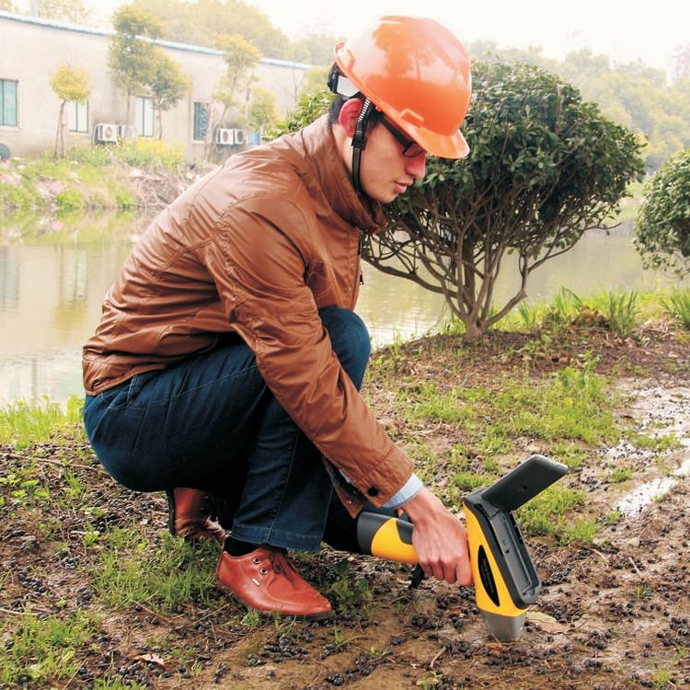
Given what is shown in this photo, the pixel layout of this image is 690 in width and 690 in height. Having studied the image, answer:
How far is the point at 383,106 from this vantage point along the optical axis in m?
1.92

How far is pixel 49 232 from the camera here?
15.2 m

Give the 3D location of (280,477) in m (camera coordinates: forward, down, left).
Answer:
(2.05, 0.33, 0.16)

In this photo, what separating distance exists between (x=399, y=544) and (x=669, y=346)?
3.58m

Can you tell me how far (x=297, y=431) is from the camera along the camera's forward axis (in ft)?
6.64

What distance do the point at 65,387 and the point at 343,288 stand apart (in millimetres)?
3819

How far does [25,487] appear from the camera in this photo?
2680 millimetres

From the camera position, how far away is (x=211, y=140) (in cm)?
3247

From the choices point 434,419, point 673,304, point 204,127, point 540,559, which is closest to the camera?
point 540,559

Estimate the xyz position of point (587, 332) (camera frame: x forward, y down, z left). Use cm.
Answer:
(508, -8, -151)

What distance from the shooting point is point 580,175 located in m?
4.58

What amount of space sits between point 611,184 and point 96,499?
11.0 feet

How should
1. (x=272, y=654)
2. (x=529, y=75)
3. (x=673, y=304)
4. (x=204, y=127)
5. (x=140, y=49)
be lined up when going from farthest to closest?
(x=204, y=127) > (x=140, y=49) > (x=673, y=304) > (x=529, y=75) > (x=272, y=654)

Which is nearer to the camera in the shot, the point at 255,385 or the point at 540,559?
the point at 255,385

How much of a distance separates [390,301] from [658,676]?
6920mm

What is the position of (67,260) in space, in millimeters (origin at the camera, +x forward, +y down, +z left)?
(11242, -1158, 3815)

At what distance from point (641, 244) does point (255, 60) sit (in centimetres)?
2759

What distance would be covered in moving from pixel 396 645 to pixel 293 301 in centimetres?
87

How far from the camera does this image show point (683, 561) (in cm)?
240

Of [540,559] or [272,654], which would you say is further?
[540,559]

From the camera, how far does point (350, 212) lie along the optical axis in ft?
6.72

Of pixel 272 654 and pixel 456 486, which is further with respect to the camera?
pixel 456 486

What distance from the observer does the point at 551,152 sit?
4.35 meters
